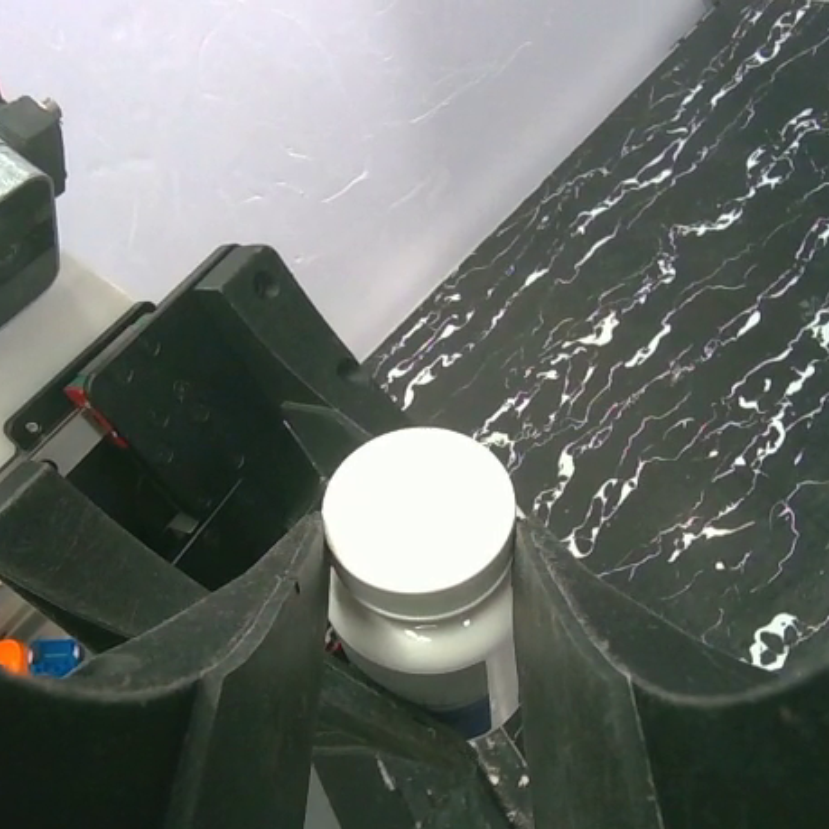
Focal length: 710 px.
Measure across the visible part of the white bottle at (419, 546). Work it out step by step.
Real span ≈ 6.3 cm
Endpoints: (419, 428), (421, 705)
Span in pixels = √((421 - 419)² + (705 - 428)²) = 277 px
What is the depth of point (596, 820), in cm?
7.9
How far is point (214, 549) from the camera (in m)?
0.196
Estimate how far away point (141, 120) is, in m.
0.655
